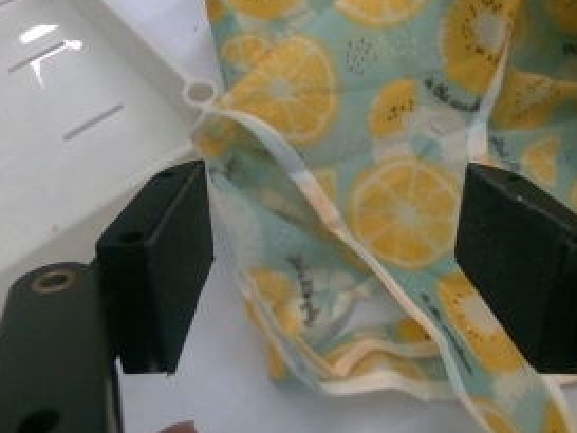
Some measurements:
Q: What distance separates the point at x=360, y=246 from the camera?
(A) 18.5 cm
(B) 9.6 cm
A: A
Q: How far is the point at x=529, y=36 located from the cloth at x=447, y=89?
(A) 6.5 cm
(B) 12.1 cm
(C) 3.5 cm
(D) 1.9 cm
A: A
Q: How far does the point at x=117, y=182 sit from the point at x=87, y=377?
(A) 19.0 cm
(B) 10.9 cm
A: A
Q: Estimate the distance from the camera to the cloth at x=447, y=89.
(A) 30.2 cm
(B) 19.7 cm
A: B
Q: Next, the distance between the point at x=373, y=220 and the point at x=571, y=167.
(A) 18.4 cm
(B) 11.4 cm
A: B
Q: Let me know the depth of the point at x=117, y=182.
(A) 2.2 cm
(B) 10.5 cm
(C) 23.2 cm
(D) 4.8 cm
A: C
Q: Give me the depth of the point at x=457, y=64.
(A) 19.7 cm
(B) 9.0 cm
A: A
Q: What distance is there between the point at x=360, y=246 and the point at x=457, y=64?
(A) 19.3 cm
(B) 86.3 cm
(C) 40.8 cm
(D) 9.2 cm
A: D
